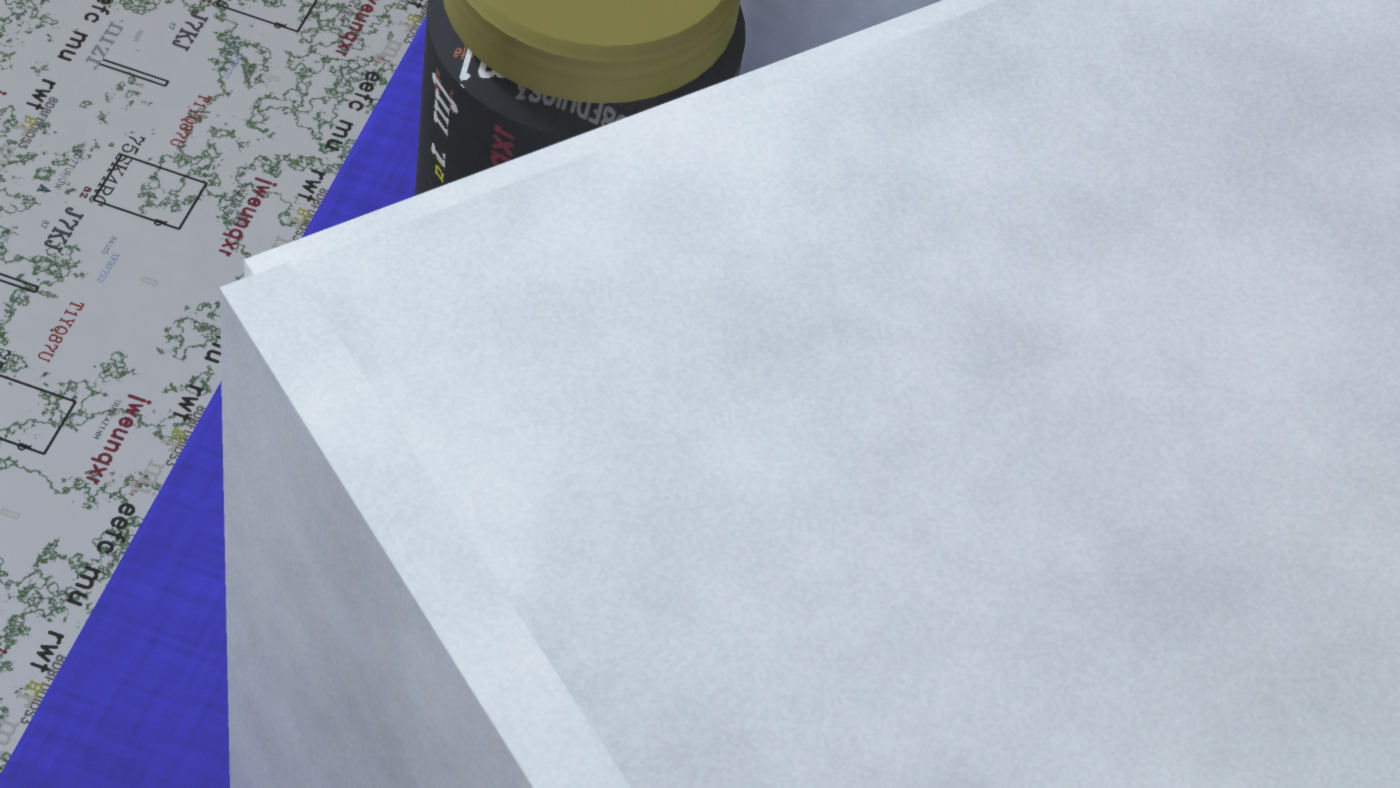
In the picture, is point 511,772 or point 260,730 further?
point 260,730

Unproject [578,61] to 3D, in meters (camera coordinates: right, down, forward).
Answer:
(-0.022, -0.059, 0.496)

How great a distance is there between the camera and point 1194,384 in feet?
1.350

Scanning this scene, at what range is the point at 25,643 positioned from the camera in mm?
1499

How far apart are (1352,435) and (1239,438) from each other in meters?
0.018

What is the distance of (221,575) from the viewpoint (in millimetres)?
581

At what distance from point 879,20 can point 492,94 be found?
5.05 inches

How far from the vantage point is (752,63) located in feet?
2.040

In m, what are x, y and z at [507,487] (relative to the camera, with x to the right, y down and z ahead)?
(-0.027, 0.013, 0.385)

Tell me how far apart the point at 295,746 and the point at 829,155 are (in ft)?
0.436

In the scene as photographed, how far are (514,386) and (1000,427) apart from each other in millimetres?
70

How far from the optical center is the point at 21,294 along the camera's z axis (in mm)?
1638

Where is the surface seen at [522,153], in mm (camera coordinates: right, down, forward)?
(-33, -45, 515)

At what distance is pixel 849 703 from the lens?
37.1 cm

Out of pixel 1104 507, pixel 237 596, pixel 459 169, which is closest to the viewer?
pixel 1104 507

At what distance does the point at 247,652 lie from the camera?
466mm

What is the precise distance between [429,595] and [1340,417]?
13.9 centimetres

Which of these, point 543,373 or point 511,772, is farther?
point 543,373

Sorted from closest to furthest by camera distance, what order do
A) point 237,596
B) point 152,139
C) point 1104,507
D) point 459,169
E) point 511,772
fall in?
point 511,772 → point 1104,507 → point 237,596 → point 459,169 → point 152,139

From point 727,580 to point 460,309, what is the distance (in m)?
0.058

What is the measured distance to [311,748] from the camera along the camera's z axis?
1.483 ft

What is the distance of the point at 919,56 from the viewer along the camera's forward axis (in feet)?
1.460
